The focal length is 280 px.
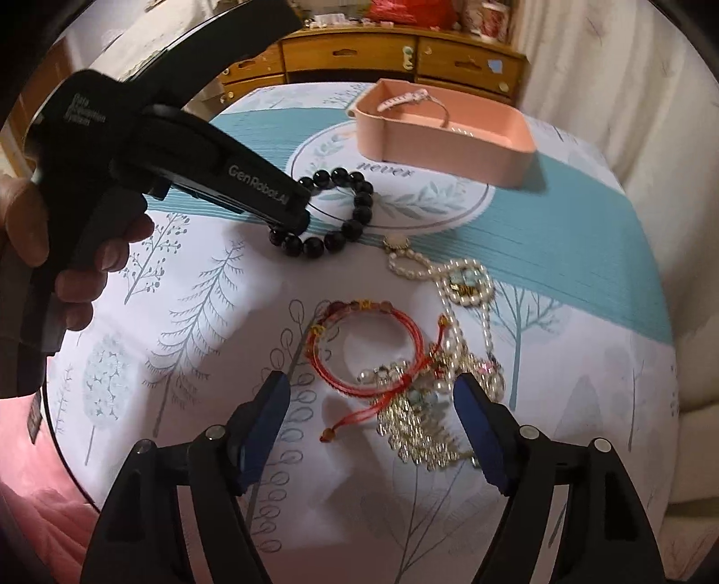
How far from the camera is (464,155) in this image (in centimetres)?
20.8

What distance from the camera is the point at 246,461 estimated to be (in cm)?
6.8

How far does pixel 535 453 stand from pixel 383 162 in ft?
0.85

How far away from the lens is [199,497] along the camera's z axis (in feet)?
0.15

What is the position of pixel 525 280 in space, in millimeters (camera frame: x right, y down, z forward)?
(115, -20, 180)

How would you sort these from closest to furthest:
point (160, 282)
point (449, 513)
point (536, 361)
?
point (449, 513)
point (536, 361)
point (160, 282)

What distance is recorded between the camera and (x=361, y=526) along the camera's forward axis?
11.5 centimetres

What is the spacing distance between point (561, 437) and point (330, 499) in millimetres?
145

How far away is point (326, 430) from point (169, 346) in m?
0.13

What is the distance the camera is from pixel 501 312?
0.17m

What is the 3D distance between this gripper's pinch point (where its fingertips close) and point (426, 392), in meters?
0.04

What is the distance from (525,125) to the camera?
0.22 meters

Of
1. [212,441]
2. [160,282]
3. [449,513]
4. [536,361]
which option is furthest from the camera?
[160,282]

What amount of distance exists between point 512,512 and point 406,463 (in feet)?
0.31

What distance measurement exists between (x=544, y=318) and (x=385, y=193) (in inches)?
6.32

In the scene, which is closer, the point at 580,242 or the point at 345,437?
the point at 345,437

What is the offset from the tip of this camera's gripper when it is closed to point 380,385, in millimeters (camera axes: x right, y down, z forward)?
(5, 7, 21)

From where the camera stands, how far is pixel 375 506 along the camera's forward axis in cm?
12.0

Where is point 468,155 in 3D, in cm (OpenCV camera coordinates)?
(8.7, -13.6, 20.7)

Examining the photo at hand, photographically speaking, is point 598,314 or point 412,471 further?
point 598,314

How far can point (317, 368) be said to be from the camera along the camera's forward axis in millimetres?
153

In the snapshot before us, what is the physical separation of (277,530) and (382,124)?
1.008 feet

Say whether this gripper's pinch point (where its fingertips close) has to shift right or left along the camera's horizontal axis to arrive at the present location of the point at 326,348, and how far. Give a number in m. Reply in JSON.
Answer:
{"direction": "left", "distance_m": 0.027}

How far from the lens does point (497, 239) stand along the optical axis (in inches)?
7.76

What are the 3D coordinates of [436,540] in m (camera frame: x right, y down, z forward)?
(0.037, 0.129, 0.109)

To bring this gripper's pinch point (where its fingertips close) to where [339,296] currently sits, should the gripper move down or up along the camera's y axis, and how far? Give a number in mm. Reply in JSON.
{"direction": "up", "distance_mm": 44}
